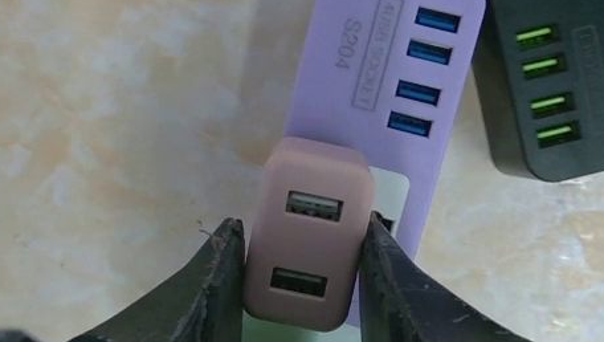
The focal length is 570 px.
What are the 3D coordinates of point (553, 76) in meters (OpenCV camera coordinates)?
(0.077, -0.029, 0.175)

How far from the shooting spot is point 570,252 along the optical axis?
0.694 feet

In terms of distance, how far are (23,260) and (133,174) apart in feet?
0.172

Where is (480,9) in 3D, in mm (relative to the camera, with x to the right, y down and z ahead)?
(51, -46, 162)

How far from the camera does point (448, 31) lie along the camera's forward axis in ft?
0.539

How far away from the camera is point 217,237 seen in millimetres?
131

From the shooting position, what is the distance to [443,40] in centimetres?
16.4

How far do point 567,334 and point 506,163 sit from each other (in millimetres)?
73

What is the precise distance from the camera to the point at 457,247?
212 millimetres

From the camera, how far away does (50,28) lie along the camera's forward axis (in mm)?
205

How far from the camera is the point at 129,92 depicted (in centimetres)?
20.7

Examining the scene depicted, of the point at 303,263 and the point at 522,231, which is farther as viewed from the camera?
the point at 522,231

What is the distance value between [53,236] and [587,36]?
19.4 centimetres

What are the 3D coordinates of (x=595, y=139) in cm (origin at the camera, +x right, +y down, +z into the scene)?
(9.1, -1.0, 17.7)

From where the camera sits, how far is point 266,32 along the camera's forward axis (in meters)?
0.205

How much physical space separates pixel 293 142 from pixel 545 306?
0.131 metres

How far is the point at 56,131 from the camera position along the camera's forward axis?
0.682 ft

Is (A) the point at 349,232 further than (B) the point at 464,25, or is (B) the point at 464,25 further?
(B) the point at 464,25

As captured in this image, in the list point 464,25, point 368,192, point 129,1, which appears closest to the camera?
point 368,192

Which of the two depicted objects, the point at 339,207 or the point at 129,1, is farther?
the point at 129,1

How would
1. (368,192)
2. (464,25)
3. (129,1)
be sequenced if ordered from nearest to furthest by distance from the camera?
(368,192)
(464,25)
(129,1)

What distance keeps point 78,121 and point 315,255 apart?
0.120 metres

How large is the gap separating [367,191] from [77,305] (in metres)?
0.137
